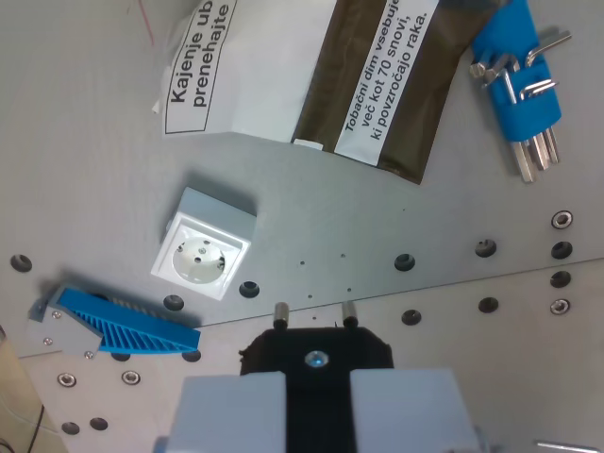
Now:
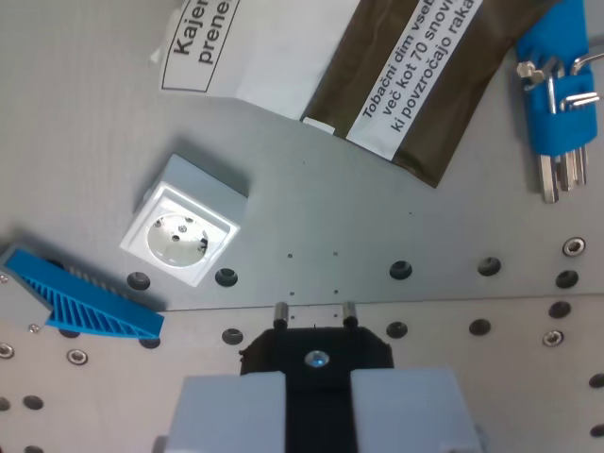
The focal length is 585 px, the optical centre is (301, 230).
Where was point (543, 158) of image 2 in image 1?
[514, 144]
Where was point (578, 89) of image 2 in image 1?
[534, 78]
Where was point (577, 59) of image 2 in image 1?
[530, 52]
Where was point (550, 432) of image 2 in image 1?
[575, 397]
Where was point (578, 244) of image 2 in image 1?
[565, 217]
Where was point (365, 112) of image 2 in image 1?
[347, 127]
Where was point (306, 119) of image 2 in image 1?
[296, 140]
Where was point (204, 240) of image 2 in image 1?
[221, 258]
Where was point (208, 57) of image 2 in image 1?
[201, 101]
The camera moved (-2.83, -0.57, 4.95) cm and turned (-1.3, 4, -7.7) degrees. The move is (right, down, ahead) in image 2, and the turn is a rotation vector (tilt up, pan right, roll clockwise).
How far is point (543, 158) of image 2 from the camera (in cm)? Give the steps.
Match in image 1: (514, 144)
Lens distortion: small
Without the rotation = (514, 144) rotated by (1.3, -4, 7.7) degrees = (480, 159)
Shift in x = 480 − 543 = -63 px
Pixels from centre = 480 − 301 = 179 px
Depth = (focal length × move right − pixels from centre × move ahead) ÷ shift = (585 × (-2.83) − 179 × 4.95) ÷ (-63) = (-1655.55 − 886.05) ÷ (-63) = -2541.6 ÷ (-63) = 40.3 cm
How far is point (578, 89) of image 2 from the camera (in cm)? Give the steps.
Match in image 1: (534, 78)
Lens distortion: small
Without the rotation = (534, 78) rotated by (1.3, -4, 7.7) degrees = (508, 97)
Shift in x = 508 − 578 = -70 px
Pixels from centre = 508 − 301 = 207 px
Depth = (focal length × move right − pixels from centre × move ahead) ÷ shift = (585 × (-2.83) − 207 × 4.95) ÷ (-70) = (-1655.55 − 1024.65) ÷ (-70) = -2680.2 ÷ (-70) = 38.3 cm
